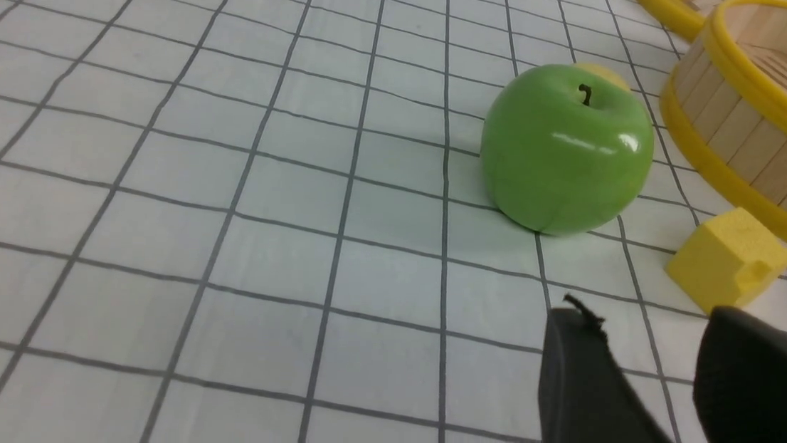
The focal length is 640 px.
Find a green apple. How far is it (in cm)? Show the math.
Pixel: (568, 147)
Edges: (480, 149), (653, 149)
Size in pixels = 653 - 480 = 173 px
Physical size: about 8.0 cm
Depth = focal length * physical size / size in pixels = 640 * 8.0 / 173 = 29.6 cm
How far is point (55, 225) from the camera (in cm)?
25.5
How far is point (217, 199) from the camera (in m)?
0.287
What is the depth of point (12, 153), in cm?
27.6
